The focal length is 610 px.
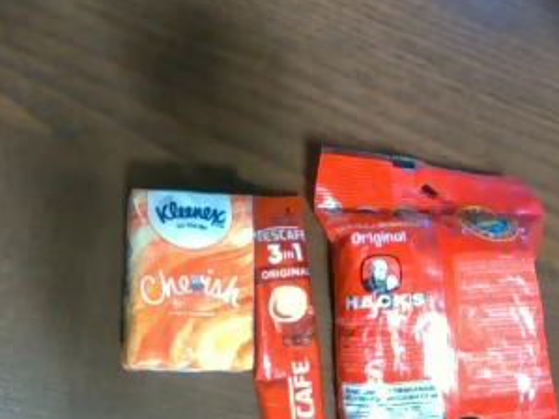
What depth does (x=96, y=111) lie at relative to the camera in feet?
0.91

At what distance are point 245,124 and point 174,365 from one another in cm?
12.5

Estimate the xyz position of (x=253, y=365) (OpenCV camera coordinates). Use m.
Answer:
(-0.011, 0.064, 0.248)

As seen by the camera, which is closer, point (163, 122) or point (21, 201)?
point (21, 201)

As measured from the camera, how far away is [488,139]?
350 mm

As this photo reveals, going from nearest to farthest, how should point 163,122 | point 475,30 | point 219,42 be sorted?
point 163,122 → point 219,42 → point 475,30

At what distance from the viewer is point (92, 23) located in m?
0.29

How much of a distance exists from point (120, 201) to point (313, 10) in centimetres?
14.7

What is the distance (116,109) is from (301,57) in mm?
101

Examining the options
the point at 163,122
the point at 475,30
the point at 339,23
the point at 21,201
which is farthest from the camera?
the point at 475,30

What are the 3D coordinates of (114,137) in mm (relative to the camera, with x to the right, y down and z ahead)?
(-77, -33, 277)

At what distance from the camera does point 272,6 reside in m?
0.32

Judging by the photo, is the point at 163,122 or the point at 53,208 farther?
the point at 163,122

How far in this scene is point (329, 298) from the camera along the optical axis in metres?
0.29

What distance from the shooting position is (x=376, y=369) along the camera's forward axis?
0.27 metres

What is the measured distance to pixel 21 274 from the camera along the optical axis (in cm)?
24.9

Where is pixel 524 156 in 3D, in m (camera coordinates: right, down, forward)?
(0.133, -0.029, 0.355)

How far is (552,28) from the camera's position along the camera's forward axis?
0.38 m

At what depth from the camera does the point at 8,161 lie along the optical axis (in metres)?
0.26

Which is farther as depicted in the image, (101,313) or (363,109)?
(363,109)

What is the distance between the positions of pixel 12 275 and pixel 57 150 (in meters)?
0.06

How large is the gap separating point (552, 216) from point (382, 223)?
0.12m

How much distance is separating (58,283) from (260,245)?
9.1 cm
